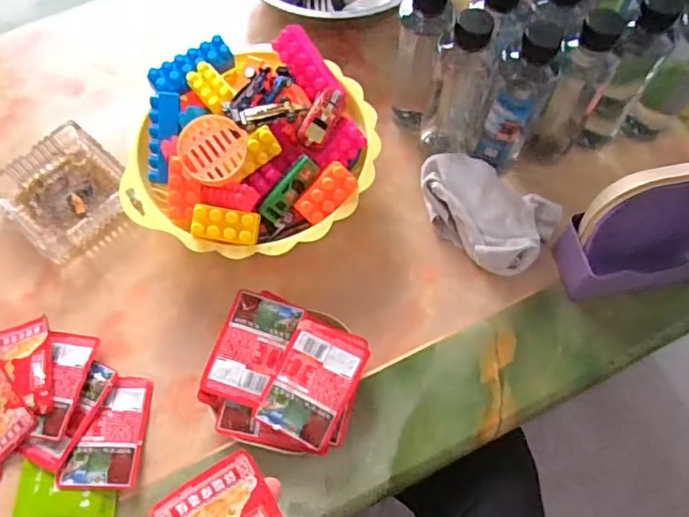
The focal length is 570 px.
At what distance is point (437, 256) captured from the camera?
0.586m

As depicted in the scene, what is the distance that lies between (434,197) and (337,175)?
10.9 cm

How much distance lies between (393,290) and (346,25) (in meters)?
0.345

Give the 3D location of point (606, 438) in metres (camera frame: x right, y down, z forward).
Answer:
(0.443, 0.305, 0.976)

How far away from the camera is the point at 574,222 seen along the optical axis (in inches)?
20.87

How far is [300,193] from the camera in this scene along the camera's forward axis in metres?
0.532

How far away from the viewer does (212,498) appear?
34.7 cm

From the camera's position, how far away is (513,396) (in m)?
0.523

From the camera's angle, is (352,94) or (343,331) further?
(352,94)

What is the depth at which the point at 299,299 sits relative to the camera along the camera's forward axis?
559 mm

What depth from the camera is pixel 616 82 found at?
0.545m

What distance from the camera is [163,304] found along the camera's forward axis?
565 millimetres

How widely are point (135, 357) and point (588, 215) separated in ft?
1.446

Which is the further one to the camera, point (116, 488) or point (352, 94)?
point (352, 94)

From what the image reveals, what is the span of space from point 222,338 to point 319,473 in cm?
14.7

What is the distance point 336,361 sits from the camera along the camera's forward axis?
502 mm

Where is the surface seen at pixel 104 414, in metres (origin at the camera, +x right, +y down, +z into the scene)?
(-0.221, 0.143, 0.510)

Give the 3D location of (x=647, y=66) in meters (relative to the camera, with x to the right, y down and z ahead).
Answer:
(0.272, -0.173, 0.523)

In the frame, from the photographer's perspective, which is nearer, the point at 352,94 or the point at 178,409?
the point at 178,409

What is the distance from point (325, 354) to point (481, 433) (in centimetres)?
15.8

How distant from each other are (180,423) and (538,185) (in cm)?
43.7
